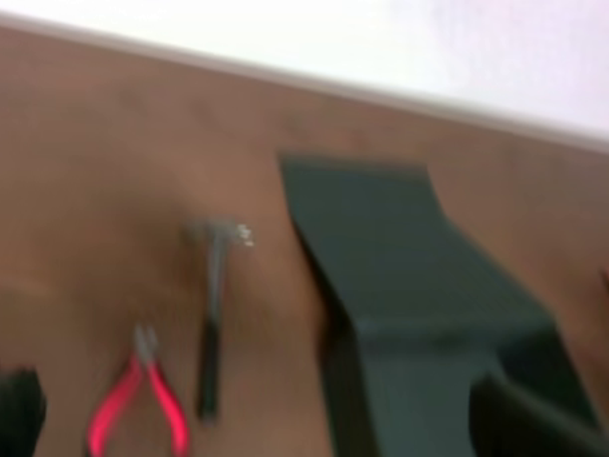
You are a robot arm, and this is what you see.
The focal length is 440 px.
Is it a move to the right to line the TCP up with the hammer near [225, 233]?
no
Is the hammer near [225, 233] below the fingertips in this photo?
no
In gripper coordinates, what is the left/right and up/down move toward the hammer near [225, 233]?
1.3 inches left, then 4.3 inches down
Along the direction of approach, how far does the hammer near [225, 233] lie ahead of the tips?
about 12.4 inches
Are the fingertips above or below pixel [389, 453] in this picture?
above
